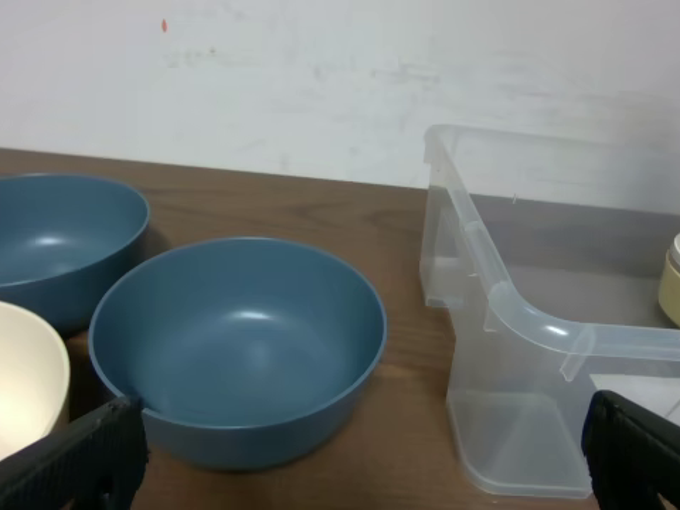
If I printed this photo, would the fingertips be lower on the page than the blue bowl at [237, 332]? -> yes
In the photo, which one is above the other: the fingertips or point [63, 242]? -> point [63, 242]
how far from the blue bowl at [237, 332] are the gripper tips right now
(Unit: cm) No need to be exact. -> 26 cm
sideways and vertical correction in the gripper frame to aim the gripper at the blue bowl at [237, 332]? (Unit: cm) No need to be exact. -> 9 cm to the left, 13 cm down
